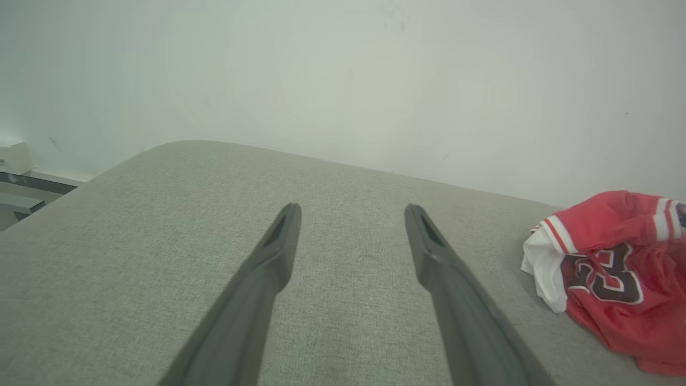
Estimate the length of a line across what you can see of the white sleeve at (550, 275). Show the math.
True size ≈ 6.8 cm
Endpoints: (528, 239), (566, 300)
Apparent size = √((566 - 528)² + (300 - 239)²) = 72 px
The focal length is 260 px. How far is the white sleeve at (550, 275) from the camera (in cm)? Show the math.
Depth = focal length · true size / apparent size = 260 · 6.8 / 72 = 24.6 cm
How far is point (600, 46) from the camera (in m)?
0.505
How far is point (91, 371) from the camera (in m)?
0.150
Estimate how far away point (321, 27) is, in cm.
51.9
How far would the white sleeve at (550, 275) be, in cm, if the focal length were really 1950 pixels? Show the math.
Depth = focal length · true size / apparent size = 1950 · 6.8 / 72 = 184.2 cm
